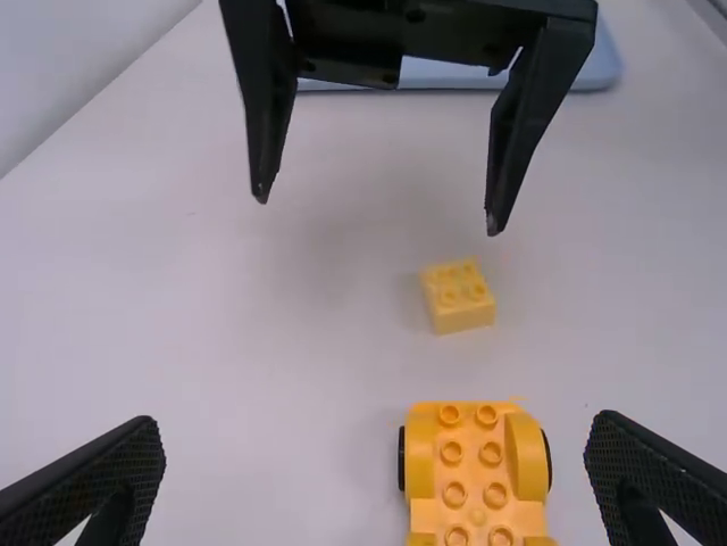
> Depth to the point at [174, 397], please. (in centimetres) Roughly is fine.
24 cm
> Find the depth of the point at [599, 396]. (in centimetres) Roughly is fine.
22 cm
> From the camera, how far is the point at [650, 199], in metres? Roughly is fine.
0.31 m
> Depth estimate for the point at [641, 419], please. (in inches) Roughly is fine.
8 in
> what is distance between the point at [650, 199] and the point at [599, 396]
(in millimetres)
168 mm
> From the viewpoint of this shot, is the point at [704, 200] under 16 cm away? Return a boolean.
false
